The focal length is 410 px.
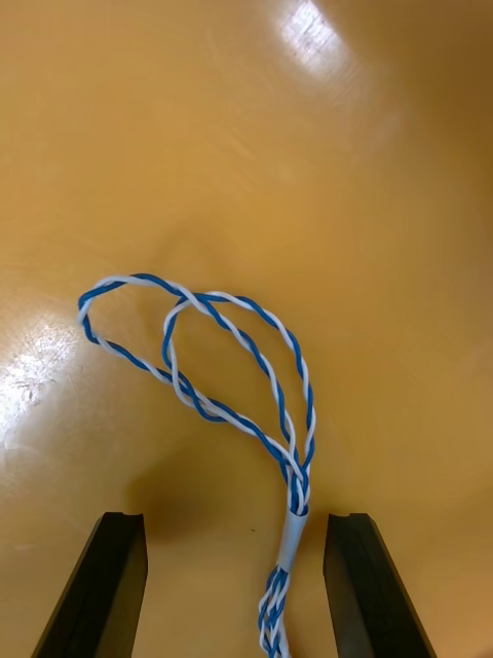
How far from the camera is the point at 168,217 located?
8.5 centimetres

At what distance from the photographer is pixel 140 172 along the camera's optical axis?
0.270 feet

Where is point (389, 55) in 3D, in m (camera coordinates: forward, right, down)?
(0.076, 0.029, -0.052)

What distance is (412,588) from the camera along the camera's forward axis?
0.370ft

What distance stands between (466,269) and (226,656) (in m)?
0.129

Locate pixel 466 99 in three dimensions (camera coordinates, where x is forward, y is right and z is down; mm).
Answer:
(78, 45, -45)

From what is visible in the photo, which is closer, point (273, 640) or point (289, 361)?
point (289, 361)

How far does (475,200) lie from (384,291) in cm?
2.6

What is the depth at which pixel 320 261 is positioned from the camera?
87mm

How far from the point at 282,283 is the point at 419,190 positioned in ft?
0.111

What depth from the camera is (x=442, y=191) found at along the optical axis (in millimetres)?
83

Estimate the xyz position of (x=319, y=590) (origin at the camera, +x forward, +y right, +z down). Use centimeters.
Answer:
(11.3, 2.3, 7.4)

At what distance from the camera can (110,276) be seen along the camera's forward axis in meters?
0.089

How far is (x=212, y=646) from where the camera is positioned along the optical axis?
12.0 centimetres

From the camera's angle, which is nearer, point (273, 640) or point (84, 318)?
point (84, 318)

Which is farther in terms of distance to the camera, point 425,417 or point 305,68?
point 425,417

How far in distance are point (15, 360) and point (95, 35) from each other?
70 millimetres

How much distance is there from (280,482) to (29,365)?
0.223 ft

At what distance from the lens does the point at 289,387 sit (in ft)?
0.312

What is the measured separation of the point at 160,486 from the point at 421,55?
4.37 inches

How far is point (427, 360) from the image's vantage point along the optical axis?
93mm
